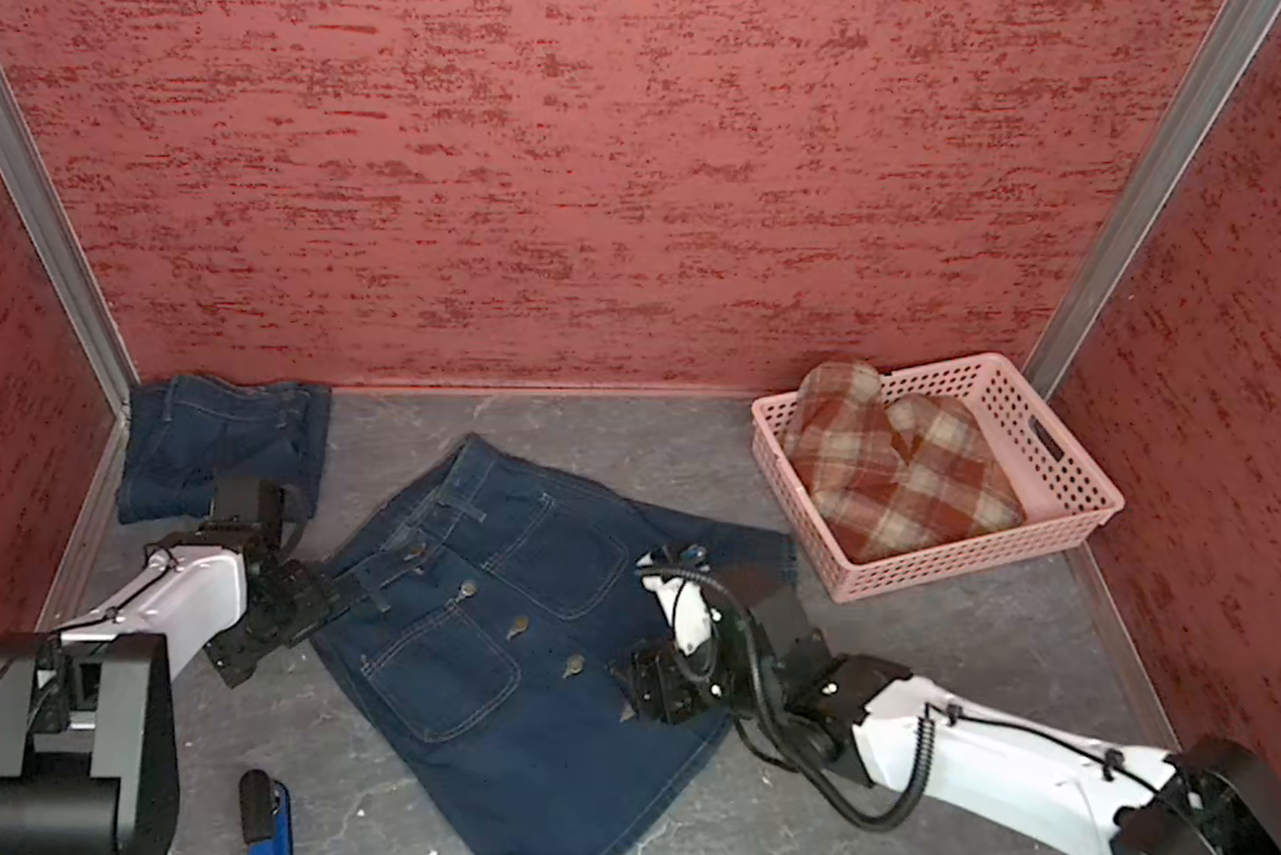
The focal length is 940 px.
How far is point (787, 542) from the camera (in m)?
1.059
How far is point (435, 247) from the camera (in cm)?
109.5
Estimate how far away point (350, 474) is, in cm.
115.3
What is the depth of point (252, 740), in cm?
93.2
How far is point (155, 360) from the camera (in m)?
1.249
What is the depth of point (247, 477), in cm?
80.2
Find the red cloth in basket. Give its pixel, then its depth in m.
(860, 458), 1.070 m
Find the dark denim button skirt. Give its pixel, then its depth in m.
(172, 418), 1.135 m
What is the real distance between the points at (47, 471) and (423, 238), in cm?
51.1
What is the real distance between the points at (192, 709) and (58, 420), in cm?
40.5
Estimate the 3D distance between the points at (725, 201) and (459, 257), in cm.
30.9
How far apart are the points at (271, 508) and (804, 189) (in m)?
0.664
